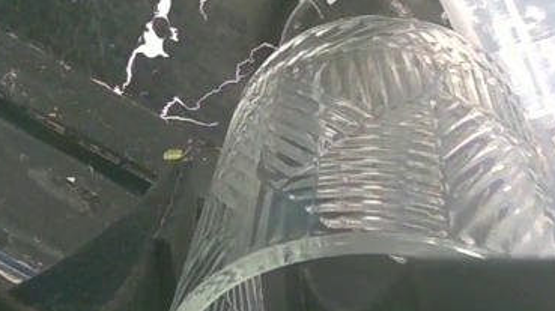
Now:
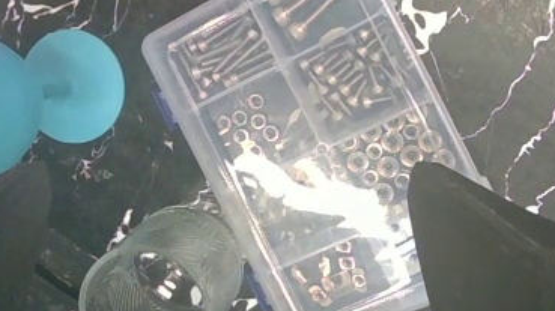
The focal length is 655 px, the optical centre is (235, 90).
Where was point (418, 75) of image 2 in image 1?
out of view
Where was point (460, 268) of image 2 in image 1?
on the gripper
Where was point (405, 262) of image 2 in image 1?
out of view
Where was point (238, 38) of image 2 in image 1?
out of view
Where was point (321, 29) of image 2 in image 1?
out of view
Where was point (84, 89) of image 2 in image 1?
out of view
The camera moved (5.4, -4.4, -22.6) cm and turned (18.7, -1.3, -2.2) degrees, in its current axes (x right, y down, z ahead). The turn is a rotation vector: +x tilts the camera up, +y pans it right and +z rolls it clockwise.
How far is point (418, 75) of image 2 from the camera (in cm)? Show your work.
Match in image 1: out of view, so can't triangulate
Depth by eye ≈ 34.1 cm
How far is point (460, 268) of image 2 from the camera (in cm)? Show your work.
Match in image 1: it moves with the camera, so can't triangulate
Depth by eye ≈ 11.5 cm
